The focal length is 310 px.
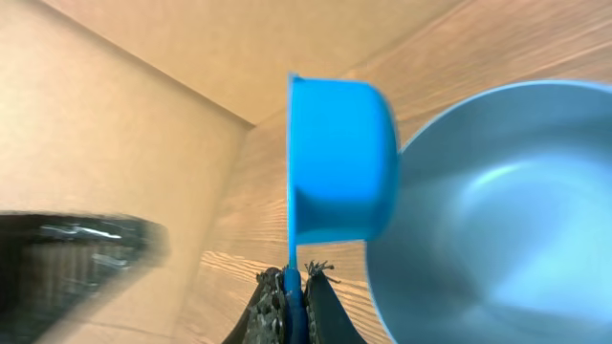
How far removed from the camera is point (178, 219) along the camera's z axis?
2.728 feet

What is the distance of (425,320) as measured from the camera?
20.3cm

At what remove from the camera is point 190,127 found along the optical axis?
0.868 meters

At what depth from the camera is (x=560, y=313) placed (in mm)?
175

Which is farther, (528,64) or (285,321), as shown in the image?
(528,64)

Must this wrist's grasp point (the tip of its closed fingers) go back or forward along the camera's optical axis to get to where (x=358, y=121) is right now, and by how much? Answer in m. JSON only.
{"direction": "forward", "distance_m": 0.029}

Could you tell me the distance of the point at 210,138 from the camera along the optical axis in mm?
898

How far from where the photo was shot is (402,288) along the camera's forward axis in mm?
220

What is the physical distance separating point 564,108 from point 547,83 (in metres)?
0.019

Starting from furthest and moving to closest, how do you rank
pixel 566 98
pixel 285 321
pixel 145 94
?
pixel 145 94 > pixel 566 98 > pixel 285 321

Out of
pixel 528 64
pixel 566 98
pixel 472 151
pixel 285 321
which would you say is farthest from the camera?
pixel 528 64

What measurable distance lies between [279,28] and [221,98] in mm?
311

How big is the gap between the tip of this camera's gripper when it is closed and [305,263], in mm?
361

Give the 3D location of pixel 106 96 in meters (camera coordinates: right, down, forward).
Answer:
(-0.483, -0.181, 0.755)

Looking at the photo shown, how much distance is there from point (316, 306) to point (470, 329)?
0.180 metres

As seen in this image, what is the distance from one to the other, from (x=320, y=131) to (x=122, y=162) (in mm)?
789

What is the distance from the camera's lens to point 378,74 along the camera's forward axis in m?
0.492

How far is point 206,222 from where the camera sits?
2.865 feet

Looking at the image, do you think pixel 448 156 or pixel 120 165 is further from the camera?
pixel 120 165

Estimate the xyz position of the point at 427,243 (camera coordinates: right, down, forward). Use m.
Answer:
(0.098, 0.057, 0.243)

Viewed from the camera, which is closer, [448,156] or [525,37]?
[448,156]

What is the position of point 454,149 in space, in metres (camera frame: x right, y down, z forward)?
(0.111, -0.015, 0.226)

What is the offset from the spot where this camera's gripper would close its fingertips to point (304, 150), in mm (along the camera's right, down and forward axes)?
(1, -42, 20)

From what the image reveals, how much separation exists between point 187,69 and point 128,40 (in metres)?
0.131

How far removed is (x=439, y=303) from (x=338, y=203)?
0.150 meters

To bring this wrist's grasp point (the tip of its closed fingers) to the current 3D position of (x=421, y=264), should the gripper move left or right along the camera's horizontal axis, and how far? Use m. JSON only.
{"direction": "right", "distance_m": 0.090}

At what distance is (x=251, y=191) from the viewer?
0.726 meters
